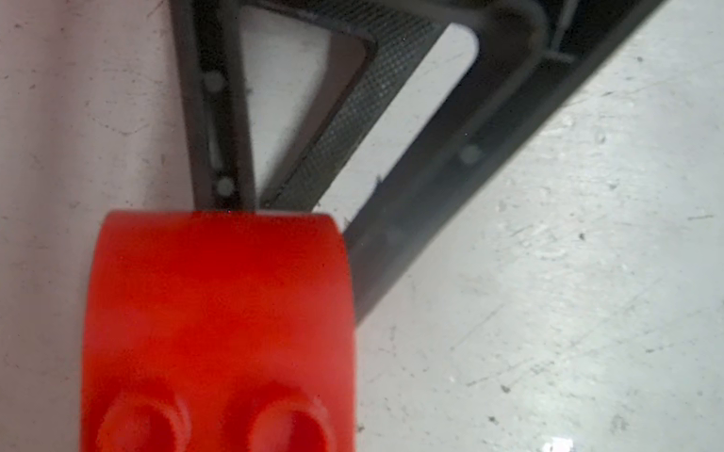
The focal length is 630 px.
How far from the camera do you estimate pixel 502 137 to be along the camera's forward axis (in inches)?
3.91

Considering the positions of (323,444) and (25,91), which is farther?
(25,91)

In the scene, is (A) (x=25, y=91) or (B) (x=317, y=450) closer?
(B) (x=317, y=450)

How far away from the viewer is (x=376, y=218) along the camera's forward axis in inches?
4.06

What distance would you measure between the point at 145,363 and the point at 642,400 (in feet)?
0.491

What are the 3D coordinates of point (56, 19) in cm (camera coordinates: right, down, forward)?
(-8.6, -5.5, 16.1)

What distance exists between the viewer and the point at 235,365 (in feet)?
0.229

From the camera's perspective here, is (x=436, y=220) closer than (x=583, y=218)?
Yes

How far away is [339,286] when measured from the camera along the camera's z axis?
0.076m

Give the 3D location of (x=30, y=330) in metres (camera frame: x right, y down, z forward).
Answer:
(-0.088, 0.026, 0.155)

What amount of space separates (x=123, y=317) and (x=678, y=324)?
15.8cm

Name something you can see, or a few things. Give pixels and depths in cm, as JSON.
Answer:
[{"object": "top red brick", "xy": [217, 413], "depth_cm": 6.9}]

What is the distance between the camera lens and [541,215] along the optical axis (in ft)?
0.600

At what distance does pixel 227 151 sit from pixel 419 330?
8.9 cm

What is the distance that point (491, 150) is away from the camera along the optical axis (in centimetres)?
10.0

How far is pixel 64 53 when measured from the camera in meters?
0.161

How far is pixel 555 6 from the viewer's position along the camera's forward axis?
0.091 meters
